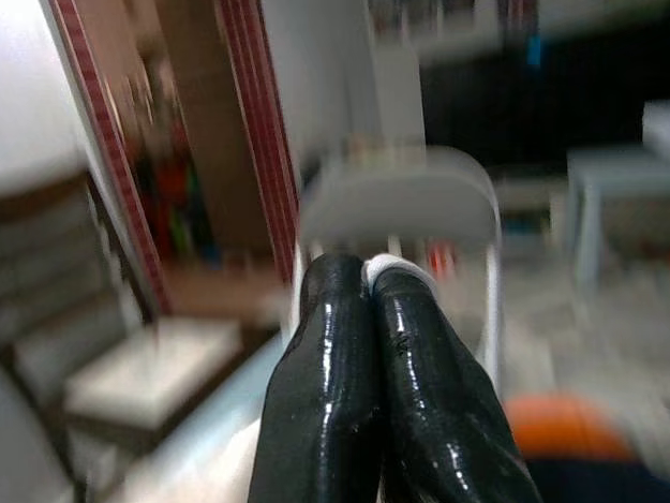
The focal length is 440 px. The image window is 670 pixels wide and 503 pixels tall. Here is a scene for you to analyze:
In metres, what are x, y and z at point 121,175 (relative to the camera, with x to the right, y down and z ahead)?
(-0.577, -0.206, 1.176)

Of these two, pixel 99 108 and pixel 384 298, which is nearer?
pixel 384 298

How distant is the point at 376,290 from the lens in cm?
8.3

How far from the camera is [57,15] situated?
1.048 m

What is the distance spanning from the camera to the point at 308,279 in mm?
84

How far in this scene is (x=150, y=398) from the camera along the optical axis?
82.3cm

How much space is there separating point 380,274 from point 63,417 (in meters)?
0.978

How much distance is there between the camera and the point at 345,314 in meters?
0.072

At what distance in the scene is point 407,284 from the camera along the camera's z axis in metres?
0.080

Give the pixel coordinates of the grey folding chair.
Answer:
(404, 205)

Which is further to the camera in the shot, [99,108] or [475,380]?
[99,108]

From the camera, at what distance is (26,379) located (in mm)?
897

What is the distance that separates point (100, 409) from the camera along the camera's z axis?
82.6cm

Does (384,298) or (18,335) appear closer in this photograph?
(384,298)

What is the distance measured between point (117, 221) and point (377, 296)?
3.993 ft

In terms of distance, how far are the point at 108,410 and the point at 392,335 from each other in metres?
0.915

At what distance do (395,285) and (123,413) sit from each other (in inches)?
34.66

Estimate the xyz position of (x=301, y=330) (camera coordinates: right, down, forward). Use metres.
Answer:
(-0.005, 0.013, 0.070)
